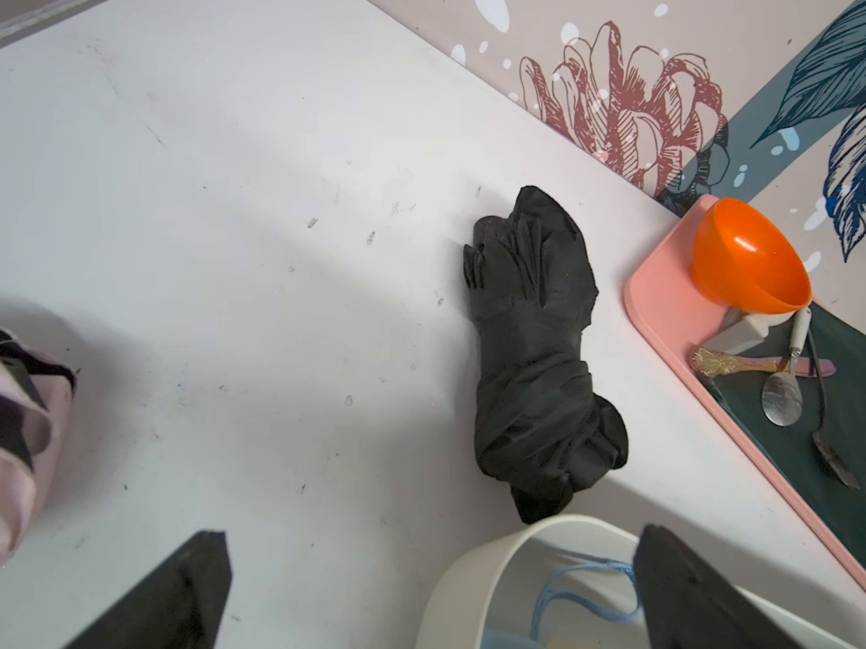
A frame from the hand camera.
Is the black umbrella less than 26 centimetres from the gripper's fingertips?
yep
